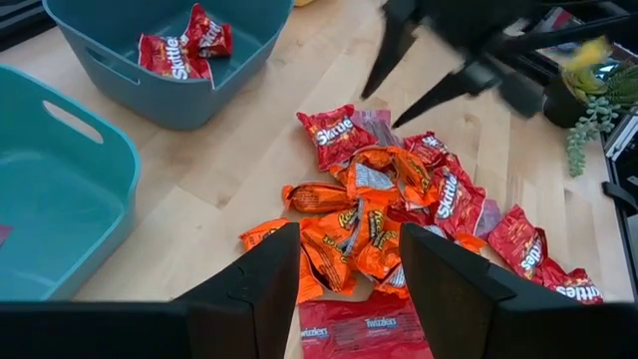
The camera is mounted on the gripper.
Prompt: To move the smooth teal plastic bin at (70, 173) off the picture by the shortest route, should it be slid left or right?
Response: left

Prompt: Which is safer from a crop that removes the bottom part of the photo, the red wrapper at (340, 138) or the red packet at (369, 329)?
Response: the red wrapper

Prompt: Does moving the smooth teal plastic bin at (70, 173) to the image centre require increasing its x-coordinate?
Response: yes

